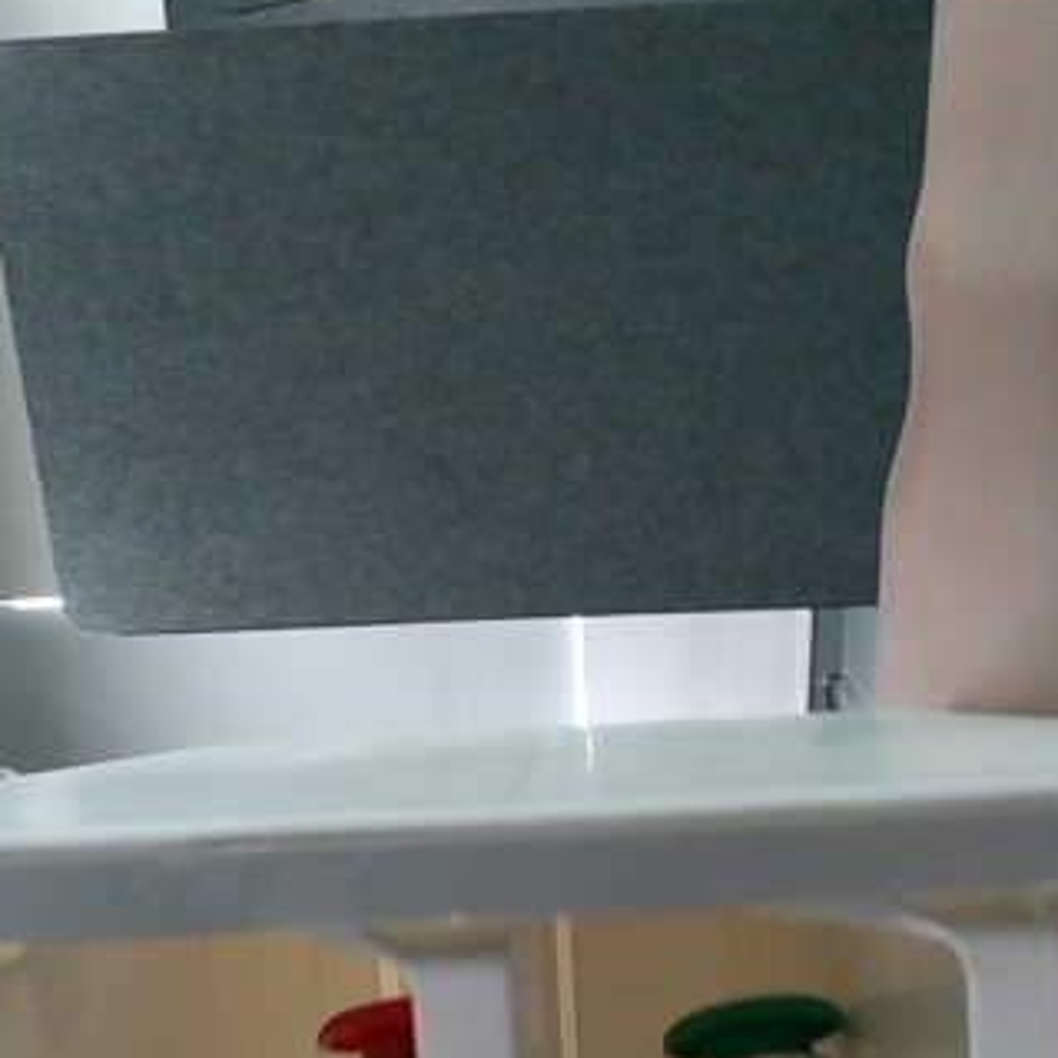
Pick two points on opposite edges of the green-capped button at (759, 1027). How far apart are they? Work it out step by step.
True size ≈ 3.7 cm
Endpoints: (663, 1042), (840, 1015)
Size in pixels = √((840 − 663)² + (1042 − 1015)²) = 179 px
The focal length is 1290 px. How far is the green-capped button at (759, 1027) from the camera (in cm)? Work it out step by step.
Distance from the camera = focal length × true size ÷ size in pixels = 1290 × 3.7 ÷ 179 = 26.7 cm
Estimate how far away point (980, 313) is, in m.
0.435
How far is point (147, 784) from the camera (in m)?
0.255
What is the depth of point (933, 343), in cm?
48.8
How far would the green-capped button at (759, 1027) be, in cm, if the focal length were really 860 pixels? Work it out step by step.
Distance from the camera = focal length × true size ÷ size in pixels = 860 × 3.7 ÷ 179 = 17.8 cm
